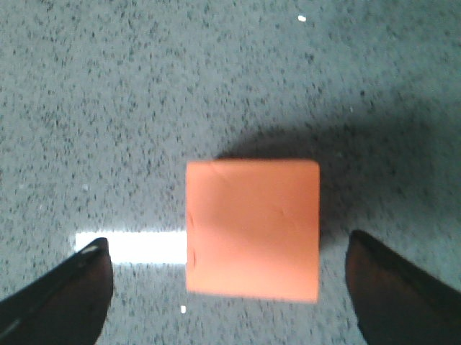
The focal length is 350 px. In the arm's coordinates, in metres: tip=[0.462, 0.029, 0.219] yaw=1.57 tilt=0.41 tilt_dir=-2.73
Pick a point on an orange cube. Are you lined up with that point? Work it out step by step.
Orange cube: at (252, 211)
Where the gripper would land: (254, 234)
Offset right in the picture ~ 0.000 m
Offset up in the picture ~ 0.010 m
Picture right, in the arm's axes = (cos(yaw), sin(yaw)) = (cos(1.57), sin(1.57)) = (0.001, 1.000)
Picture up, in the arm's axes = (-sin(yaw), cos(yaw)) = (-1.000, 0.001)
Move = offset right * picture right + offset up * picture up = 0.000 * (0.001, 1.000) + 0.010 * (-1.000, 0.001) = (-0.010, 0.000) m
Target = tip + move = (0.462, 0.029) + (-0.010, 0.000) = (0.452, 0.029) m
Distance to move = sqrt((-0.010)**2 + 0.000**2) = 0.010 m
Lined up (within 0.02 m)? 0.010 < 0.02, so yes
